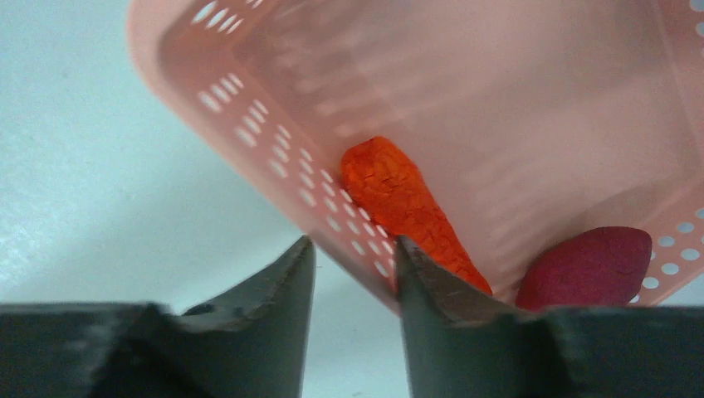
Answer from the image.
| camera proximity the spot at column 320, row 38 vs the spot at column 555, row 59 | the spot at column 320, row 38 |
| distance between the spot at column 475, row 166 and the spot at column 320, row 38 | 0.112 m |
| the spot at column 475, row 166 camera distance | 0.209 m |
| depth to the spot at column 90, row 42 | 0.154 m |
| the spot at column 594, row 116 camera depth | 0.213 m |
